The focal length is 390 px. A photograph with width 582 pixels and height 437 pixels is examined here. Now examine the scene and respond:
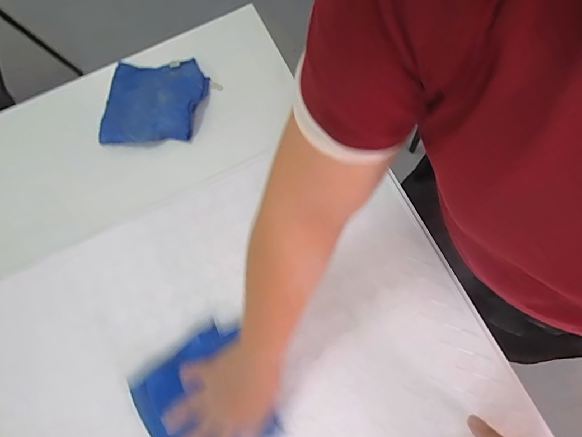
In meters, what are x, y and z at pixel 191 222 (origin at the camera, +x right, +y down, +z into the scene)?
(-0.135, 0.005, 0.523)

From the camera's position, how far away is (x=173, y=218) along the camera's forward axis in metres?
0.528

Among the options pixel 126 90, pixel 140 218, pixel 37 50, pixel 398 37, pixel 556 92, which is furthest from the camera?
pixel 37 50

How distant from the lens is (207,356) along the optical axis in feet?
1.479

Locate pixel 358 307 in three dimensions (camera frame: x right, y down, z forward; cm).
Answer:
(8.5, 11.2, 48.0)

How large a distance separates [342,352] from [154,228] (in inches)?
11.59

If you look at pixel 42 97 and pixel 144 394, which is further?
pixel 42 97

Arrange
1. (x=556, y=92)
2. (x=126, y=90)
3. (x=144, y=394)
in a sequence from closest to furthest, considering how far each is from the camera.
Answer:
1. (x=556, y=92)
2. (x=144, y=394)
3. (x=126, y=90)

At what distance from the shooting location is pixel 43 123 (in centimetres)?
67.6

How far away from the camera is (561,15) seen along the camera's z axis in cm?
14.7

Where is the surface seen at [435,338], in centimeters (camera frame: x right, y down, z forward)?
(17.7, 14.8, 46.9)

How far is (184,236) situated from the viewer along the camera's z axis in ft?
1.697

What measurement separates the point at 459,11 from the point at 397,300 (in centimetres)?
37.7

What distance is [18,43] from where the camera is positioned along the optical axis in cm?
129.3

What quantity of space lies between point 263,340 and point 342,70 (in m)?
0.294

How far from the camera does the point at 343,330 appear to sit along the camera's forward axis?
18.70 inches

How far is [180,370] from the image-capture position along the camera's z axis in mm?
454

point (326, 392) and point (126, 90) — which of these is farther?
point (126, 90)

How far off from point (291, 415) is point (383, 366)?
12.3cm

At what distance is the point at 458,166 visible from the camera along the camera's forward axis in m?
0.228

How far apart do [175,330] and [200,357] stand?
0.056 meters
